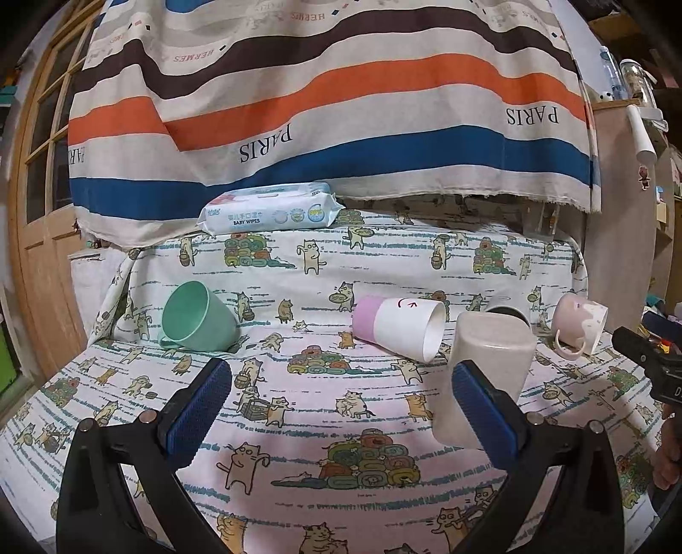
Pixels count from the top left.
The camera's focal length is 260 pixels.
1. What's the camera's distance to point (525, 193)?
38.9 centimeters
2. Where along the depth axis is point (491, 367), counting from the camera?
15.4 centimeters
3. How far off is point (469, 123) from whoever took this picture?
31.0 centimeters
